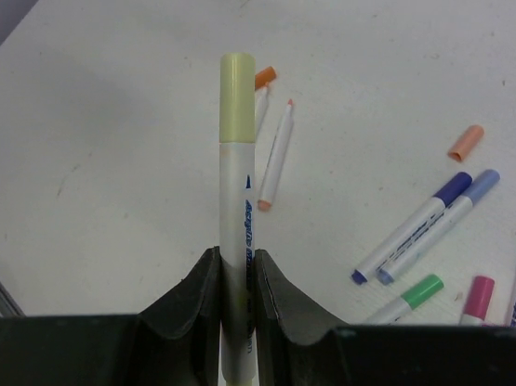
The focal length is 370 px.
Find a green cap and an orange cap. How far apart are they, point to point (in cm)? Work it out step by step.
Green cap: pixel (430, 285), depth ~ 27.2 cm
Orange cap: pixel (471, 136), depth ~ 29.4 cm
Gap in the image plane ~ 12.4 cm
Depth gap = 29.4 - 27.2 = 2.2 cm
Total distance = sqrt(gap in the image plane**2 + depth gap**2) = sqrt(12.4**2 + 2.2**2) = 12.6 cm
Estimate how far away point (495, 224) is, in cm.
27.9
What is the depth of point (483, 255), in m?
0.275
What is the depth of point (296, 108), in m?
0.355
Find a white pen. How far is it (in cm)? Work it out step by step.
Location: (236, 102)
Opposite edges: (219, 224), (253, 224)
Apparent span = 253 - 219 = 34 px
True span ~ 1.1 cm
Distance from the camera = focal length * true span / apparent span = 370 * 1.1 / 34 = 12.0 cm
